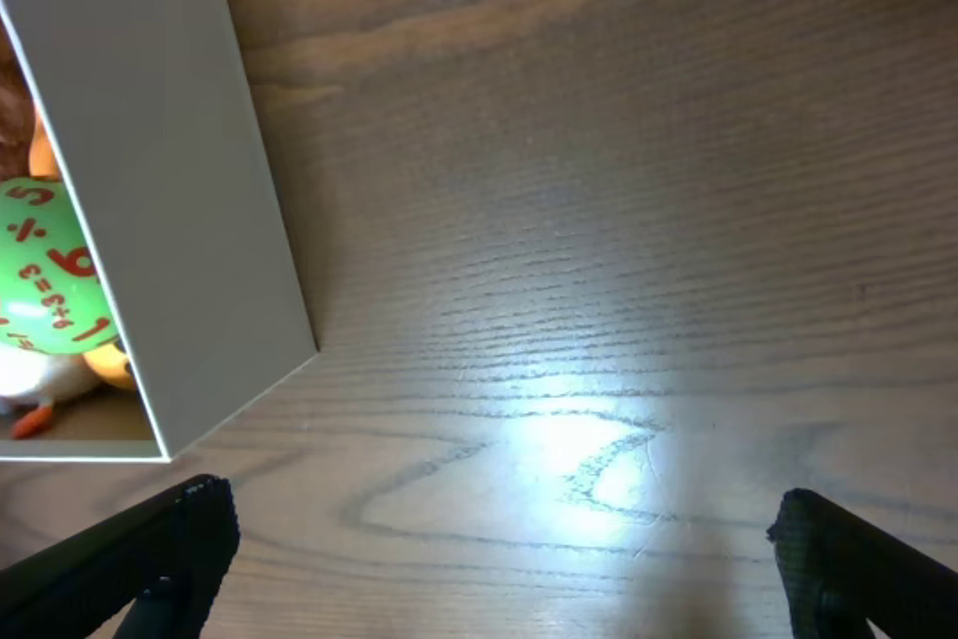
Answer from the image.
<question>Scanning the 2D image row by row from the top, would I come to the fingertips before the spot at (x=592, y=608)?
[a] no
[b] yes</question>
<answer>b</answer>
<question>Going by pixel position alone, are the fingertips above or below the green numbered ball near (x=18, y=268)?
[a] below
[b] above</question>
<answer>a</answer>
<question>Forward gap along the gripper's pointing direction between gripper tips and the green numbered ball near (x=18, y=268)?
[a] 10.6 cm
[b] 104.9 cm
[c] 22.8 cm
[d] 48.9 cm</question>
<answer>a</answer>
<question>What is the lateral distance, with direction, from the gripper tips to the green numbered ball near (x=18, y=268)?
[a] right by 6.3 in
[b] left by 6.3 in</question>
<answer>b</answer>
